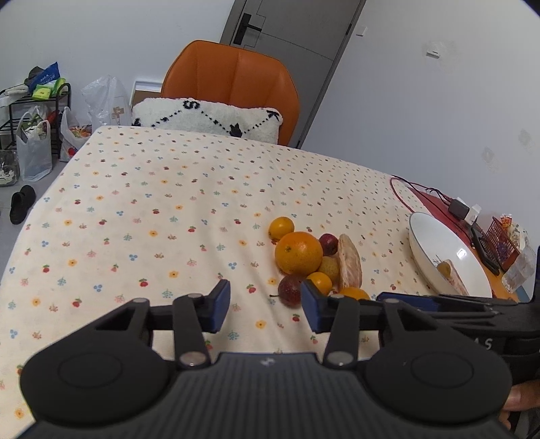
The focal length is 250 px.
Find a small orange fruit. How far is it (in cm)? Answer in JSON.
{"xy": [282, 226], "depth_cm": 25.5}
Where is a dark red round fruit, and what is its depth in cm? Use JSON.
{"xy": [289, 285], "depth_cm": 19.7}
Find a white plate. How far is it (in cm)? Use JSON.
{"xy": [434, 242], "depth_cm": 37.9}
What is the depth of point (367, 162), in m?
1.35
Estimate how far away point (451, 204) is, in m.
0.62
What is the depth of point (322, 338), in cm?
18.8
